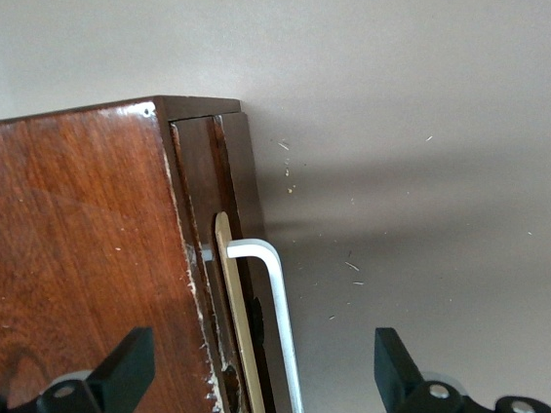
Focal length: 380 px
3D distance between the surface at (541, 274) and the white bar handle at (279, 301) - 30.9 centimetres
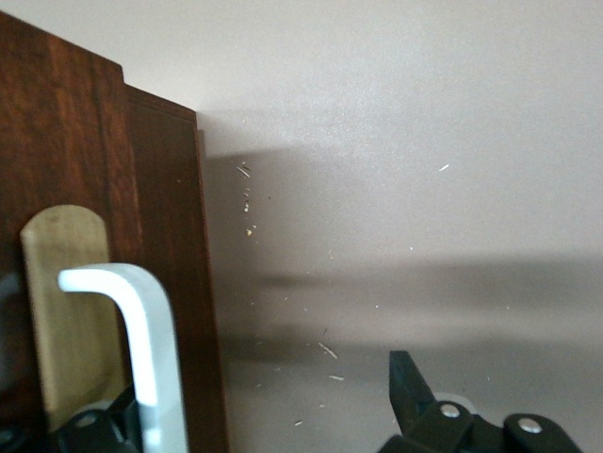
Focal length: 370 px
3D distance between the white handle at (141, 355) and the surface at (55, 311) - 3.8 centimetres
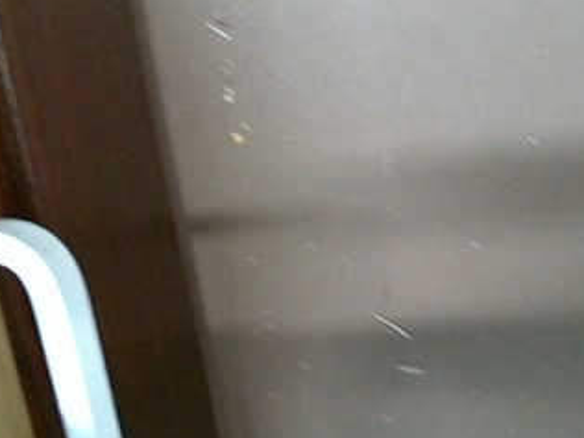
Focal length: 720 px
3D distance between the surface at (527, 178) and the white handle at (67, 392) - 19.6 centimetres
